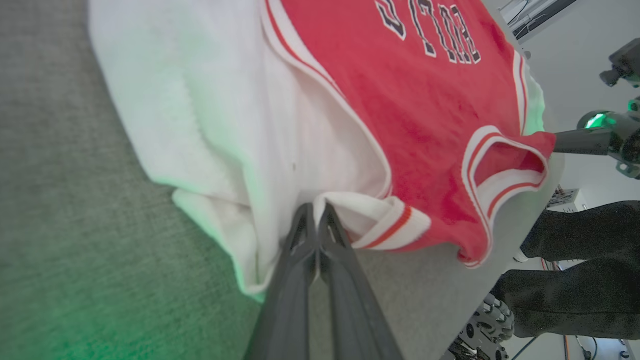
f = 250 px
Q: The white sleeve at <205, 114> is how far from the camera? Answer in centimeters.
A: ~8.1 cm
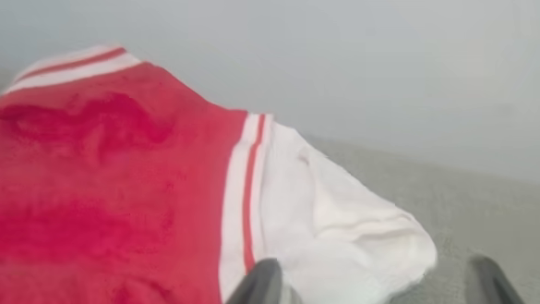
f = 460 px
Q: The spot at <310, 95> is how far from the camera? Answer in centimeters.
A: ~43.1 cm
